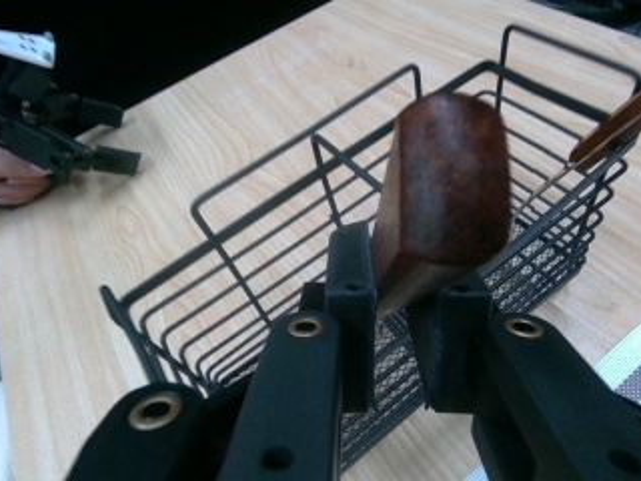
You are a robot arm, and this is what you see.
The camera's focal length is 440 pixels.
Question: the brown wooden handle seen at column 441, row 197 or the surface at column 79, row 157 nearer to camera
Answer: The brown wooden handle seen at column 441, row 197.

Question: What's the distance to the surface at column 339, row 31 from the camera position, in mm? A rough figure will do.
Answer: About 513 mm.

Question: Tell me: the surface at column 21, row 343 or the surface at column 493, row 389, which is nearer the camera?
Answer: The surface at column 493, row 389.

Question: Which is closer to the camera if you compare the surface at column 217, row 47 and the surface at column 509, row 91?
Answer: The surface at column 509, row 91.

Question: How far off is the surface at column 93, row 385 from whoever took this picture, in mm? A rough figure will do.
Answer: About 305 mm.

Question: In the actual world, the brown wooden handle seen at column 441, row 197 is how far from the surface at column 217, row 47, in mm? A rough figure will do.
Answer: About 741 mm.

